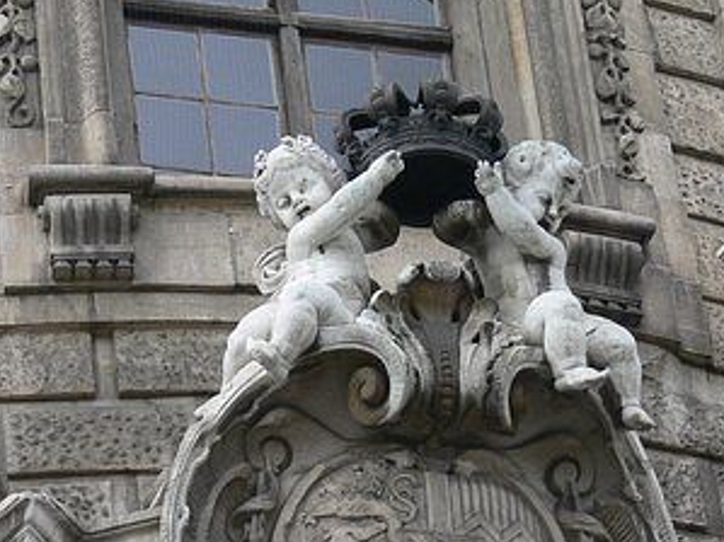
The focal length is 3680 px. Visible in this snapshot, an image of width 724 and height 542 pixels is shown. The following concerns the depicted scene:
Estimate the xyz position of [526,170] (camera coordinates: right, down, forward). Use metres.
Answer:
(0.68, -0.42, 15.26)

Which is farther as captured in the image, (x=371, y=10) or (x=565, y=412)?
(x=371, y=10)

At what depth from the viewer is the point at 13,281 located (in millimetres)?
16380

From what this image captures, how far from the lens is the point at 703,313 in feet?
56.7

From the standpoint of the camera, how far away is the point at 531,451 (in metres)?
14.8

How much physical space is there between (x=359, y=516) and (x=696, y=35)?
16.3 ft

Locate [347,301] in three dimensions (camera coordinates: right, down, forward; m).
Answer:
(-0.06, 0.12, 14.67)

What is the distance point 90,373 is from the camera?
16195 mm

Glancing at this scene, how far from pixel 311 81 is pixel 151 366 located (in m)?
2.42

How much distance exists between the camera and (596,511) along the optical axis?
48.4ft

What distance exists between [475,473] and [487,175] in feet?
4.15

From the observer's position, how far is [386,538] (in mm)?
14404

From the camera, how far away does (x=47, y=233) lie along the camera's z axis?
16.6 metres

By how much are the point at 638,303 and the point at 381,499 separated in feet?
9.51

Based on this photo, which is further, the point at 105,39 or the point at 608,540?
the point at 105,39

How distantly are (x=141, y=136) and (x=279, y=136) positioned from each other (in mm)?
704

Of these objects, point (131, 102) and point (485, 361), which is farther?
point (131, 102)

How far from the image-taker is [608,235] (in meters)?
17.1

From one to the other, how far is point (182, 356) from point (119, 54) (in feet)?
6.61

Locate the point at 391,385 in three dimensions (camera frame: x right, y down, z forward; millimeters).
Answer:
(114, 452, 14505)

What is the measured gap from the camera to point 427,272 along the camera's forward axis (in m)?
14.9
